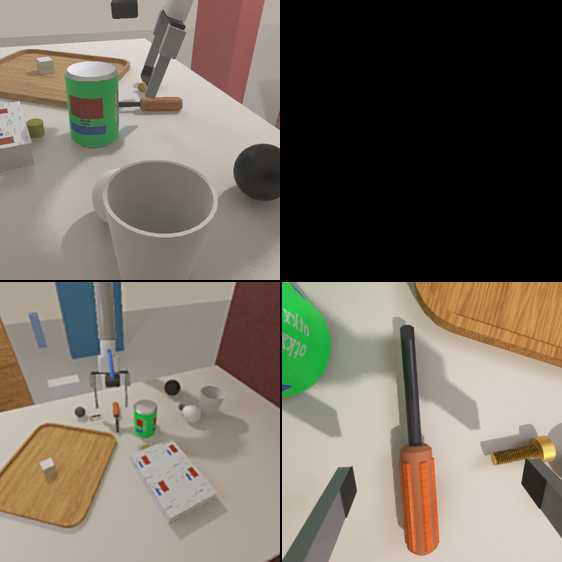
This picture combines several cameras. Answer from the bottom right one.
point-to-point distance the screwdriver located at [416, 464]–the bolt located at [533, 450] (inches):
3.3
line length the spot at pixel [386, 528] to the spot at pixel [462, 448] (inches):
3.4
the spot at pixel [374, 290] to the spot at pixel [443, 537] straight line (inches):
7.7
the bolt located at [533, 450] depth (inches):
6.0
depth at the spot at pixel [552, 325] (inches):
6.1
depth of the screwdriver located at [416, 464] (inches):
5.5
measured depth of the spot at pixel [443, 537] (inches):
6.6
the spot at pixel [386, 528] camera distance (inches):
6.5
